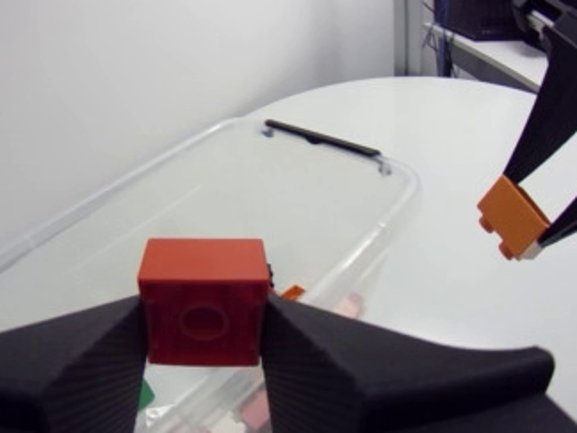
What depth would a depth sensor at the camera report for the container @ [364, 189]?
Options: 30 cm | 46 cm | 19 cm
30 cm
Can you tell how far the red brick @ [203, 302] is from the camera?
Options: 30 cm | 9 cm | 5 cm | 17 cm
9 cm
Which is nearer to us in this shot, the point at [328, 245] or the point at [114, 332]?
Options: the point at [114, 332] | the point at [328, 245]
the point at [114, 332]
